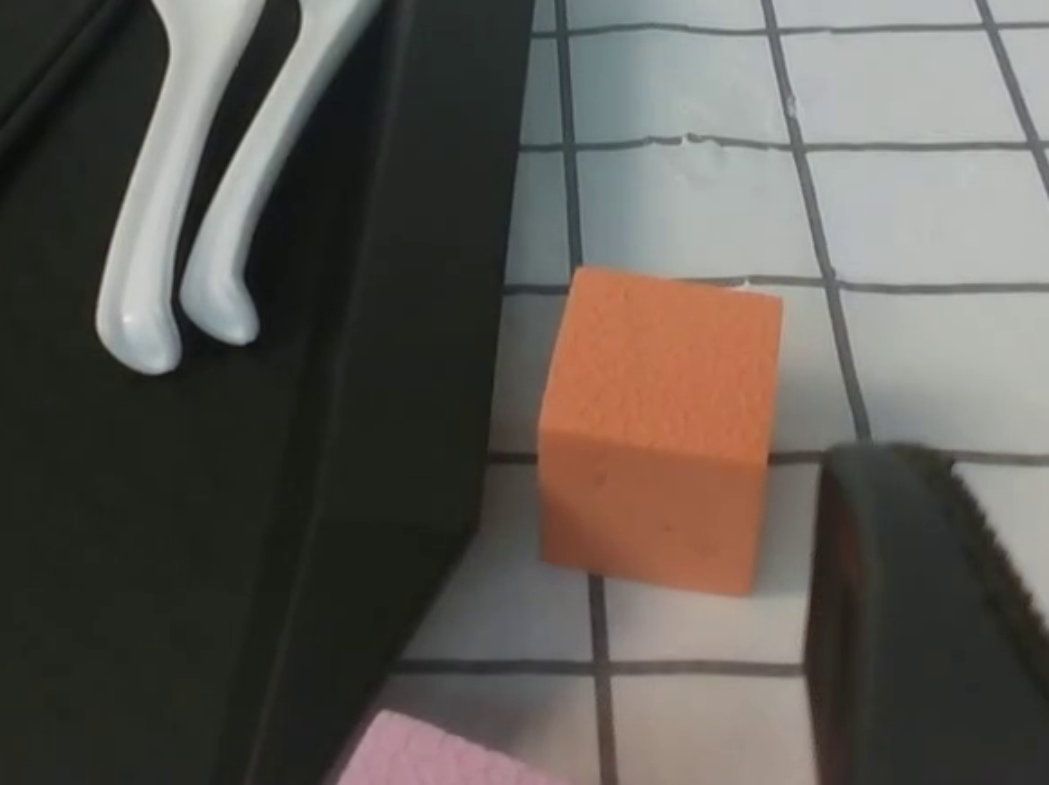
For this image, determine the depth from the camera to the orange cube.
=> In this image, the depth of the orange cube is roughly 10.6in.
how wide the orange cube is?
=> The real-world width of the orange cube is close to 1.5in.
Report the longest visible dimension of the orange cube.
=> The maximum extent of the orange cube is roughly 2.1in.
